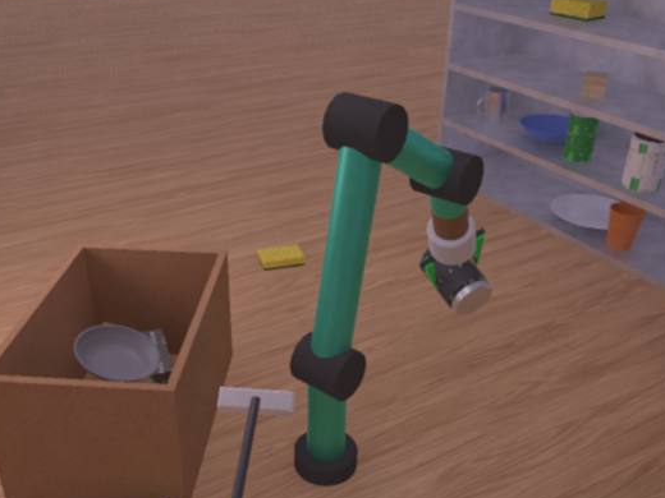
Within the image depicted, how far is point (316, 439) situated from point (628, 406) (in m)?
0.56

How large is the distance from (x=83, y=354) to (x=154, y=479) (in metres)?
0.21

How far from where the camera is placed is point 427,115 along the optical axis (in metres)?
2.67

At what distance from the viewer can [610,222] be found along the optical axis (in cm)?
170.6

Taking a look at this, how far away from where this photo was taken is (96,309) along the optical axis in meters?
1.29

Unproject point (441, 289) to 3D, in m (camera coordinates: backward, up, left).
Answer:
(-1.247, -0.069, -0.187)

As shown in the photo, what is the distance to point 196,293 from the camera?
1.26 metres

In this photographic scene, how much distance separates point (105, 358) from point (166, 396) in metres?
0.21

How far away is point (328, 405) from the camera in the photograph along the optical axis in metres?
1.01

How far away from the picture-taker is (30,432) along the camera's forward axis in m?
0.94

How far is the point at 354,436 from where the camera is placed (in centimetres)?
115.4

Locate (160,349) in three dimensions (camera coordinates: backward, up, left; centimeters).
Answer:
(-121.7, -17.0, 29.1)

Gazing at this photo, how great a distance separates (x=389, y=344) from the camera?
4.535 ft

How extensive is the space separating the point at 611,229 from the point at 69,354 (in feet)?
4.01

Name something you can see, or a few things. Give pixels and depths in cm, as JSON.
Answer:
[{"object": "bowl", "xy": [117, 354], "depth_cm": 108.5}, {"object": "jar", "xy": [461, 285], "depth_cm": 121.8}, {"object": "sponge", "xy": [281, 257], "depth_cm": 162.9}]
